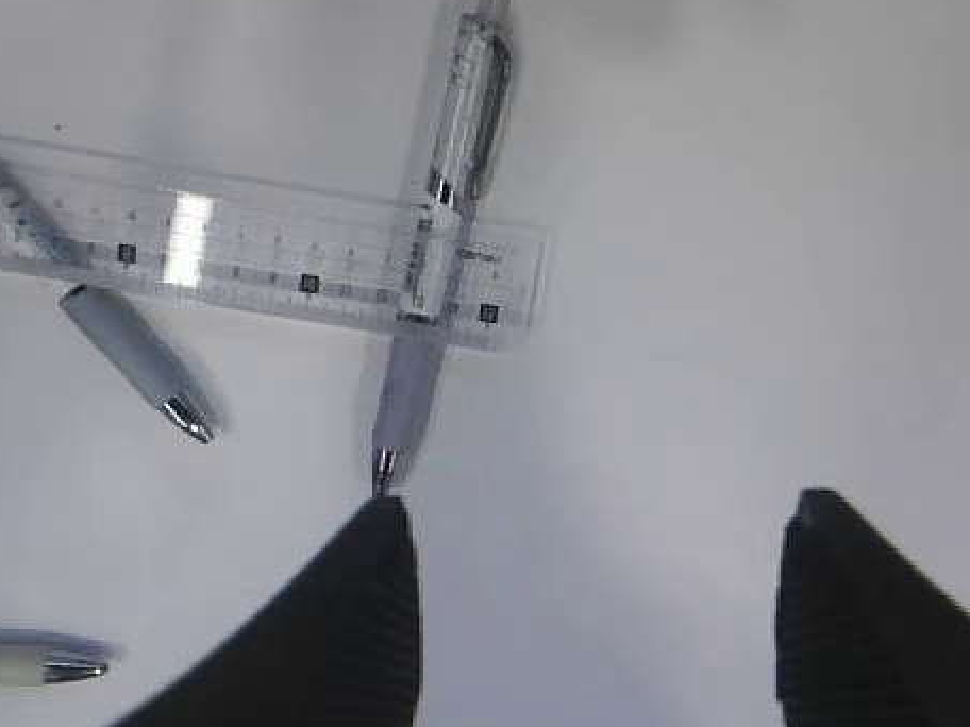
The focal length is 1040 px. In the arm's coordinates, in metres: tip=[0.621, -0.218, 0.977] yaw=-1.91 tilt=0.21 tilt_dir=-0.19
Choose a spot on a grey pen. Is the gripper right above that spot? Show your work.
Grey pen: at (481, 58)
Spot straight below the gripper: (601, 255)
Gap right in the picture ≈ -0.032 m
Gap up in the picture ≈ 0.055 m
Picture right, in the arm's axes = (cos(yaw), sin(yaw)) = (cos(-1.91), sin(-1.91)) = (-0.333, -0.943)
Picture up, in the arm's axes = (-sin(yaw), cos(yaw)) = (0.943, -0.333)
Move = gap right · picture right + gap up · picture up = -0.032 · (-0.333, -0.943) + 0.055 · (0.943, -0.333) = (0.063, 0.012) m
Target = tip + move = (0.621, -0.218) + (0.063, 0.012) = (0.684, -0.206) m
Distance to move = √(0.063² + 0.012²) = 0.064 m
Lined up (within 0.02 m)? 0.064 ≥ 0.02, so no
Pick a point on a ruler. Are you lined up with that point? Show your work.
Ruler: at (164, 232)
Spot straight below the gripper: (601, 255)
Gap right in the picture ≈ -0.121 m
Gap up in the picture ≈ 0.008 m
Picture right, in the arm's axes = (cos(yaw), sin(yaw)) = (cos(-1.91), sin(-1.91)) = (-0.333, -0.943)
Picture up, in the arm's axes = (-sin(yaw), cos(yaw)) = (0.943, -0.333)
Move = gap right · picture right + gap up · picture up = -0.121 · (-0.333, -0.943) + 0.008 · (0.943, -0.333) = (0.048, 0.111) m
Target = tip + move = (0.621, -0.218) + (0.048, 0.111) = (0.669, -0.107) m
Distance to move = √(0.048² + 0.111²) = 0.121 m
Lined up (within 0.02 m)? 0.121 ≥ 0.02, so no
